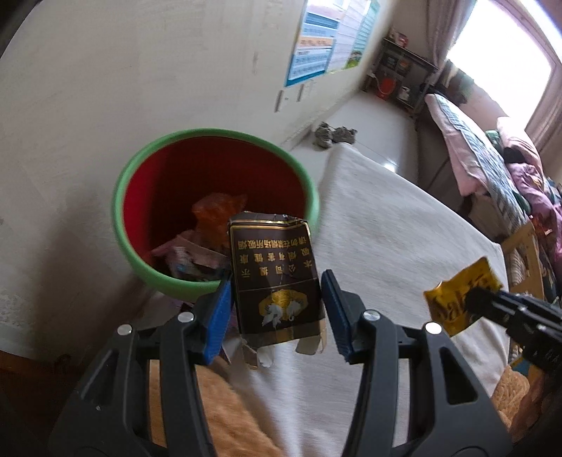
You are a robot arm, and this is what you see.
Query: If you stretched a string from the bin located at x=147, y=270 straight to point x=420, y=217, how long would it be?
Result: around 16 inches
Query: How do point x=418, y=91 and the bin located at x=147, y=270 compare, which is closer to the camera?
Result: the bin located at x=147, y=270
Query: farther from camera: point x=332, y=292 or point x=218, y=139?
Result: point x=218, y=139
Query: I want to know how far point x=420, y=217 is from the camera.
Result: around 13 inches
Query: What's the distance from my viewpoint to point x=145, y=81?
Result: around 9 inches
